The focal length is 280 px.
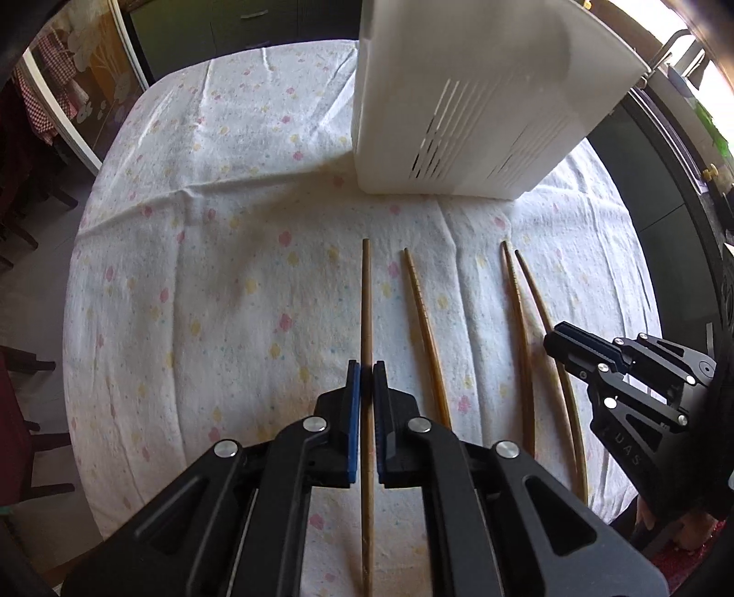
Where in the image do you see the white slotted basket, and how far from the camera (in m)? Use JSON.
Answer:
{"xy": [482, 115], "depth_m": 0.107}

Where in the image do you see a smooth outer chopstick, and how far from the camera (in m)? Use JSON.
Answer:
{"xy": [548, 321], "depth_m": 0.166}

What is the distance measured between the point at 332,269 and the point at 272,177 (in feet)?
0.263

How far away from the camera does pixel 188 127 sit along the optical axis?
0.180m

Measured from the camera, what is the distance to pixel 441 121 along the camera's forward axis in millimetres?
113

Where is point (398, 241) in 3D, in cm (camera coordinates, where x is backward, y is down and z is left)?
(-16.9, -3.6, -2.1)

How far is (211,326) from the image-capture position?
144 millimetres

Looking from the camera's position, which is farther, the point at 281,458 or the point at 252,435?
the point at 252,435

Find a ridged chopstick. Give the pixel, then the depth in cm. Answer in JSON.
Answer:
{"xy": [424, 321], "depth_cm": 15.4}

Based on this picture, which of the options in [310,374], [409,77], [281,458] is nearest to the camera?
[281,458]

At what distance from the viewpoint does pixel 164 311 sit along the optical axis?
14.2cm

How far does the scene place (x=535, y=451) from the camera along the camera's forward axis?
145 millimetres

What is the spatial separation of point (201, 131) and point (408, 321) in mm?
228

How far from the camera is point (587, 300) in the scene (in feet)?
0.587

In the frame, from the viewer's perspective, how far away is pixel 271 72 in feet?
0.688

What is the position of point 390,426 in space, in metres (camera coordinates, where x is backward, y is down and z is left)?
(-0.079, 0.038, -0.008)

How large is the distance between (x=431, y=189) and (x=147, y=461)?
0.850 ft

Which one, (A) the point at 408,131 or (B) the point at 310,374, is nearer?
(A) the point at 408,131

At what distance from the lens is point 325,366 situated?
0.482ft

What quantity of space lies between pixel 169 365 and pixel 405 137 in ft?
0.597
